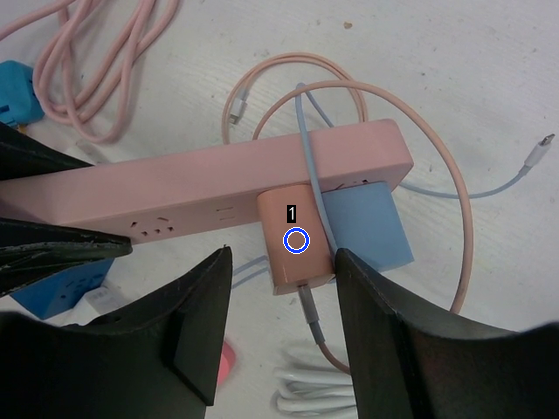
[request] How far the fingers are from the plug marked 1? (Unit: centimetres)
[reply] 1.0 centimetres
